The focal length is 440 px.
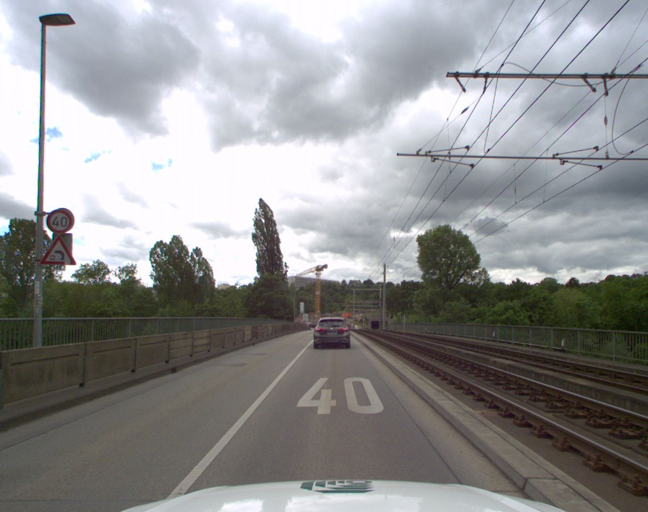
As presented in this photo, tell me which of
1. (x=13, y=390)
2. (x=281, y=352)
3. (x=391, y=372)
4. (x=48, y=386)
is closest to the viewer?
(x=13, y=390)

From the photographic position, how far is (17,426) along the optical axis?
18.6ft

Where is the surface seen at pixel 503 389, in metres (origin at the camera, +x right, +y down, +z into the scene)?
(3.84, 2.81, 9.00)

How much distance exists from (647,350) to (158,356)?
1430cm

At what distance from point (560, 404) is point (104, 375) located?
28.8 ft

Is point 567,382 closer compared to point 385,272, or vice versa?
point 567,382

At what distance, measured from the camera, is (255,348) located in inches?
828

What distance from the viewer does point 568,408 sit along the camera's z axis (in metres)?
6.71

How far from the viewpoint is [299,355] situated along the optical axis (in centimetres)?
1671

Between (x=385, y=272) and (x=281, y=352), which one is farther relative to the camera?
(x=385, y=272)

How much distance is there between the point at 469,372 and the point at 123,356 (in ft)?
28.7

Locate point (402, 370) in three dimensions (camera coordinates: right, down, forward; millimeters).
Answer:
(1935, 2815, 10530)

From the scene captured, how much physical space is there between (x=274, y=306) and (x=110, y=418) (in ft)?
235

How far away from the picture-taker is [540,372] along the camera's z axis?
10184 mm

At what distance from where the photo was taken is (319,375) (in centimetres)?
1081

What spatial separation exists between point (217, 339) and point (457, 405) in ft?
42.2

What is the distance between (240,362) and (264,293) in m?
64.5

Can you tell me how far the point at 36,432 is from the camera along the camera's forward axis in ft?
17.9

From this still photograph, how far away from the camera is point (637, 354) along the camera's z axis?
43.2 feet

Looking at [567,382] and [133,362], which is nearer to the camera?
[567,382]

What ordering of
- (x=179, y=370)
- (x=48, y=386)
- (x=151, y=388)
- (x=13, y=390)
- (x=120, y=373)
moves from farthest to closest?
1. (x=179, y=370)
2. (x=120, y=373)
3. (x=151, y=388)
4. (x=48, y=386)
5. (x=13, y=390)

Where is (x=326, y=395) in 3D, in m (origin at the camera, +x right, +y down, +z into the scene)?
(0.04, 2.59, 7.93)

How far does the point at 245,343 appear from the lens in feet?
72.3
